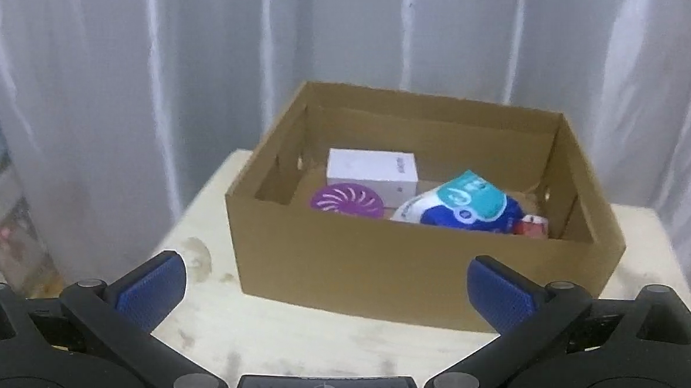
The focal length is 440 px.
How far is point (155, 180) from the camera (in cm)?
62.3
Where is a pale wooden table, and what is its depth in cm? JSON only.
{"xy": [209, 296], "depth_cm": 36.1}
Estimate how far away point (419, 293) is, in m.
0.307
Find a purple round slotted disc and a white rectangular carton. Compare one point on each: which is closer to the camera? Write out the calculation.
Purple round slotted disc: at (348, 201), depth ~ 38.2 cm
White rectangular carton: at (373, 173), depth ~ 42.4 cm
Compare the depths: 38.2 < 42.4
Answer: purple round slotted disc
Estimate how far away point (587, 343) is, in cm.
7.5
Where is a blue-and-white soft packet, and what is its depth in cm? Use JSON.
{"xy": [461, 208], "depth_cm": 35.2}
